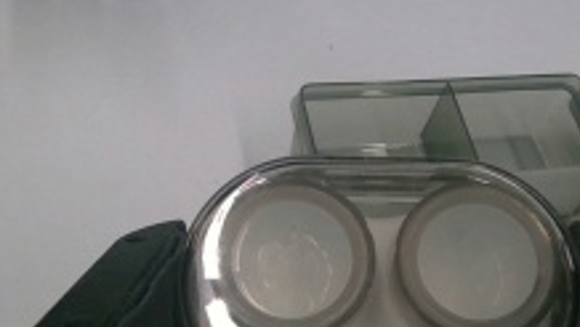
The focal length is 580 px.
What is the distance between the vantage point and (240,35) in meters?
0.300

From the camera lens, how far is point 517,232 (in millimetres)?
77

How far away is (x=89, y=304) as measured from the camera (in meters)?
0.067

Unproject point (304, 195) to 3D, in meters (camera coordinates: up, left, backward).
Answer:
(-0.005, -0.002, -0.081)

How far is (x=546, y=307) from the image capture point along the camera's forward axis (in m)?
0.074

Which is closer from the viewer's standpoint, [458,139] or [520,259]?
[520,259]

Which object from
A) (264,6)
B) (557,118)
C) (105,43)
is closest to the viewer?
(557,118)

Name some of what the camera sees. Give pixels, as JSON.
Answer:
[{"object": "small clear case", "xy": [381, 285]}]

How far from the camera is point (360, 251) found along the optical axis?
77 millimetres

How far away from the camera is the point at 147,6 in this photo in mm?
302

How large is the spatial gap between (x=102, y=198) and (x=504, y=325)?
0.644 ft

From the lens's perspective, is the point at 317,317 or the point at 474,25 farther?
the point at 474,25

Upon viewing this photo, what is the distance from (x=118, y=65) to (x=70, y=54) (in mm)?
22

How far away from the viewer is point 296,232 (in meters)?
0.079

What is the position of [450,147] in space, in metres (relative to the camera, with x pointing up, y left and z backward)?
(0.006, -0.066, -0.236)

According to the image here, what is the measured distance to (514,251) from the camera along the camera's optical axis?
0.076m

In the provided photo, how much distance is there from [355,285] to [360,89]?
167 millimetres
